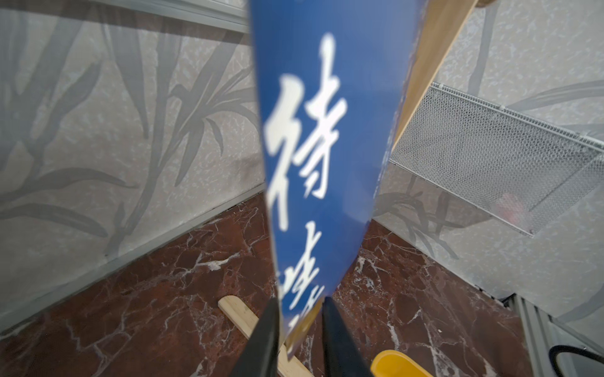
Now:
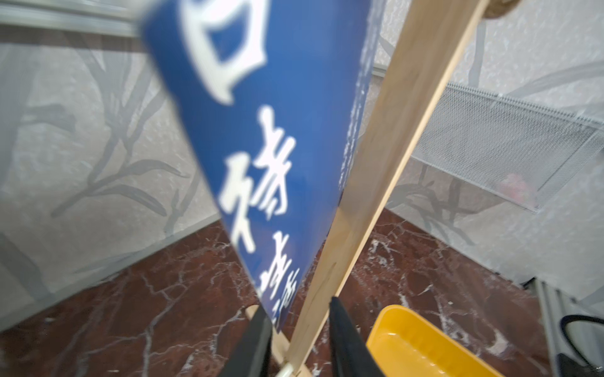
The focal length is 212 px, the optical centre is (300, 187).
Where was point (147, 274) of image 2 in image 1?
[73, 321]
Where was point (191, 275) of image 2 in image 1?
[137, 317]
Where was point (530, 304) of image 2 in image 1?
[513, 325]
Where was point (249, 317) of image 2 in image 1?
[210, 373]
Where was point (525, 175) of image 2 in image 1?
[519, 194]
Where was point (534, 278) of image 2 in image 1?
[514, 294]
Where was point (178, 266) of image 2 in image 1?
[120, 305]
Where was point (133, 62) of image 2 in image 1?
[31, 27]
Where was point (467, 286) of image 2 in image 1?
[454, 308]
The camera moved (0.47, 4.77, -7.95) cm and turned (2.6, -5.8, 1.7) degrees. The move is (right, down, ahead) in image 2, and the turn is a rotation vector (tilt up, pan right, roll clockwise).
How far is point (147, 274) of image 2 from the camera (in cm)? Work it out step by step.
Same point in image 1: (73, 321)
Lens distortion: small, but non-square pixels can throw off triangulation
Depth: about 40.9 cm
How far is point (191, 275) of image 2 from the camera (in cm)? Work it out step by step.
Same point in image 1: (137, 317)
Lens distortion: small, but non-square pixels can throw off triangulation
Depth: about 42.4 cm
